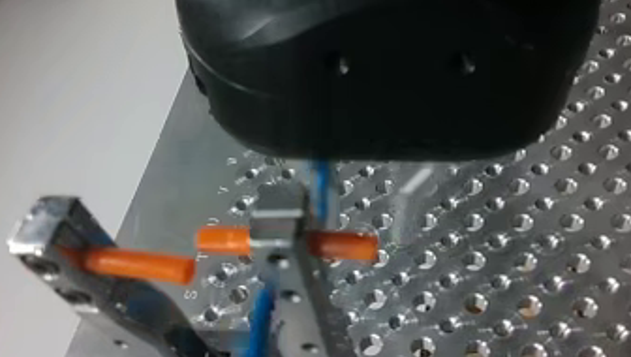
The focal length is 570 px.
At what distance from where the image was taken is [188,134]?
32.8cm

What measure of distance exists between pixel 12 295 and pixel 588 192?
1287 millimetres

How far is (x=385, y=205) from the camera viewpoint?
0.877ft

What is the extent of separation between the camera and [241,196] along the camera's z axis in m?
0.289

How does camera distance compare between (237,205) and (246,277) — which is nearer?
(246,277)

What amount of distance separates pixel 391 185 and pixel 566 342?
0.341 ft

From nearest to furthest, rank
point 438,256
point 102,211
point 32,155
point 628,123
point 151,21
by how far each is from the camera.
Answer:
point 438,256 < point 628,123 < point 102,211 < point 32,155 < point 151,21

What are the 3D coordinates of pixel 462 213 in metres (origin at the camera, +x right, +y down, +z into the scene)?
(0.066, 0.016, 0.256)

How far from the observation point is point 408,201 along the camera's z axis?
0.266 meters

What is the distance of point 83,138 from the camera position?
149.1 centimetres

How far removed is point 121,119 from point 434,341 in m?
1.414

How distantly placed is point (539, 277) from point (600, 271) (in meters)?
0.023

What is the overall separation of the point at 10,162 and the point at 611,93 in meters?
1.527

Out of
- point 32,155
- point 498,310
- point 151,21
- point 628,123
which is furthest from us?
point 151,21

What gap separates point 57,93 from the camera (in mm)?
1624

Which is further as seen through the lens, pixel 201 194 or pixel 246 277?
pixel 201 194

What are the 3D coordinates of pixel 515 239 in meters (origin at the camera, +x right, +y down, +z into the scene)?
(0.085, 0.026, 0.243)

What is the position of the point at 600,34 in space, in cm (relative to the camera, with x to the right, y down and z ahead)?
(15.6, -7.9, 31.5)

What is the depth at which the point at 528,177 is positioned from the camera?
262 mm

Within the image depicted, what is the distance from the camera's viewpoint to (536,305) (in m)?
0.222

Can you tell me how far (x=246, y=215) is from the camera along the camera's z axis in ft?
0.926

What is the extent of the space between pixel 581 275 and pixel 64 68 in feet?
5.646

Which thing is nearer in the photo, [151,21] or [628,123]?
[628,123]
